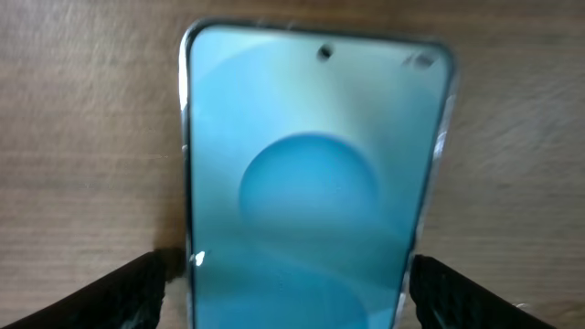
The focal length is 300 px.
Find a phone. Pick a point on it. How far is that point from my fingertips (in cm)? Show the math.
Where the fingertips would meet: pixel (289, 270), depth: about 9.5 cm
Phone: pixel (315, 108), depth: about 8.3 cm
Forward = object depth - fingertip depth = 8.3 - 9.5 = -1.2 cm
Right of the fingertips: about 0.7 cm
Down from the fingertips: about -5.0 cm
Straight-line distance = sqrt(forward^2 + right^2 + down^2) = sqrt((-1.2)^2 + 0.7^2 + (-5.0)^2) = 5.2 cm
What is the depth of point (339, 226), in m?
0.09
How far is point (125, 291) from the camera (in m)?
0.07
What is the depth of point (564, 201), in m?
0.10
